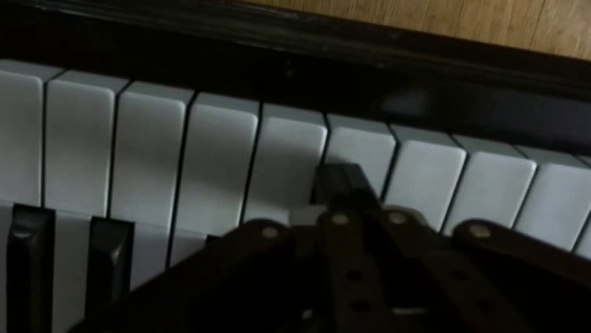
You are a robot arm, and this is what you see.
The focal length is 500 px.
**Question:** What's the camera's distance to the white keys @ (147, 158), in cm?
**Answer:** 16.3

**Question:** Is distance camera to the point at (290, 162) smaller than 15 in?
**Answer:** yep

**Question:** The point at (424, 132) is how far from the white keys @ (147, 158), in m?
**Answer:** 0.097

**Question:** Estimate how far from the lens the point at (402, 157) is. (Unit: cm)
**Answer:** 17.0

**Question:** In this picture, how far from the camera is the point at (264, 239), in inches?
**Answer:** 4.6

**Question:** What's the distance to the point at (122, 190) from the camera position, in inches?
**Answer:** 6.6

